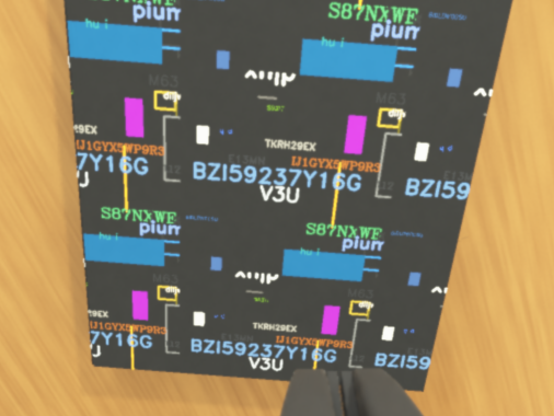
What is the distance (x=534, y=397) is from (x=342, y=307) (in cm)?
9.6

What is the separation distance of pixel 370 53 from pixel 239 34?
37 millimetres

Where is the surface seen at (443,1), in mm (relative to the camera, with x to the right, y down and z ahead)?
(45, -56, 150)

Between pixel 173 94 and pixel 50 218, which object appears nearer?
pixel 173 94

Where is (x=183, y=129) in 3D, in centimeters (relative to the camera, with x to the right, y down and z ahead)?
(-2.8, -2.4, 16.5)

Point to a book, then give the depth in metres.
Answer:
(277,151), 0.167 metres

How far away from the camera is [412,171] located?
169mm

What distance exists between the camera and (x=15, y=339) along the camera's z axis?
21.4 centimetres

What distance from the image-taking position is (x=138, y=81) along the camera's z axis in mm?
160

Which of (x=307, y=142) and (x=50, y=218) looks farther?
(x=50, y=218)

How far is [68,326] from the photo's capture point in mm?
211

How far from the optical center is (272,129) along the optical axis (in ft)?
0.540

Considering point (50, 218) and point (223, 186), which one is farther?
point (50, 218)

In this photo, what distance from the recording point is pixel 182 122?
165 millimetres

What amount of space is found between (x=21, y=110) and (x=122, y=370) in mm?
107

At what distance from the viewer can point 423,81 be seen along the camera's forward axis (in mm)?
158

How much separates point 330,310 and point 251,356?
3.4cm

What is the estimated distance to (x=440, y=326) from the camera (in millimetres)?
207
